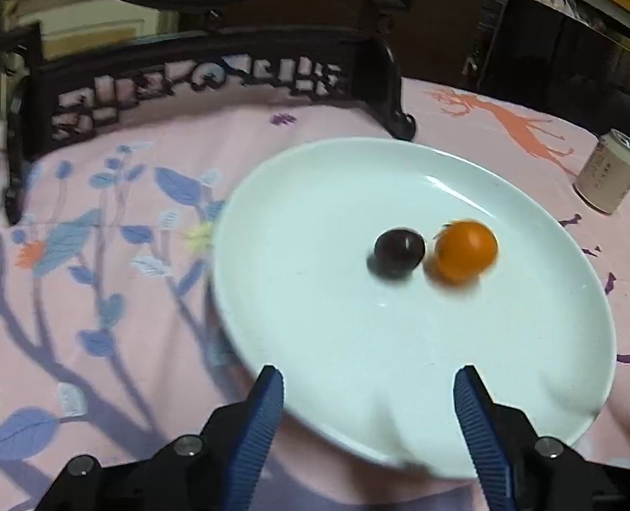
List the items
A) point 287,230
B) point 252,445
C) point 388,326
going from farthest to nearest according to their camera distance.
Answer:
point 287,230
point 388,326
point 252,445

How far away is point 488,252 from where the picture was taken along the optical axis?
8.46 inches

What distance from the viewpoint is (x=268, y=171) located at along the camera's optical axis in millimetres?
245

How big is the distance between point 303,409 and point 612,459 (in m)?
0.201

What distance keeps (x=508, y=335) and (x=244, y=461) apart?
193 millimetres

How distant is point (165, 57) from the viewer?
283 mm

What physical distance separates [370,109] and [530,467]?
0.403 meters

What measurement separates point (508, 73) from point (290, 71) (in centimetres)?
86.7

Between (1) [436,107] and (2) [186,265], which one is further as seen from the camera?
(1) [436,107]

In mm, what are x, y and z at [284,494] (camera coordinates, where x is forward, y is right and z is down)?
(145, -16, 104)

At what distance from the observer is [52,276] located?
207mm

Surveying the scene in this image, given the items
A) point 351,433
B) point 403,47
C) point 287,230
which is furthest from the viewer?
point 403,47

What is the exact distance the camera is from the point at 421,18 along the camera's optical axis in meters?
0.889

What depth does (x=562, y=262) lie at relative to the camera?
244 millimetres

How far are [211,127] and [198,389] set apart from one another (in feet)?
0.812

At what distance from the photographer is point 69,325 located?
0.187 meters

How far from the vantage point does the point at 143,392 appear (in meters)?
0.168

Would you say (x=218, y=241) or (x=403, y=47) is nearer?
(x=218, y=241)

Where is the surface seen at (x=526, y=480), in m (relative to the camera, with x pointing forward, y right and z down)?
(0.061, 0.043, 0.047)

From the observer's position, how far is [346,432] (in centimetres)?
13.9

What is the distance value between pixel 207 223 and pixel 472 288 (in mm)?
182

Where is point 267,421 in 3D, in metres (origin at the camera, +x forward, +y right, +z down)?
(0.101, -0.014, 0.047)

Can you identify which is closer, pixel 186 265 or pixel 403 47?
pixel 186 265
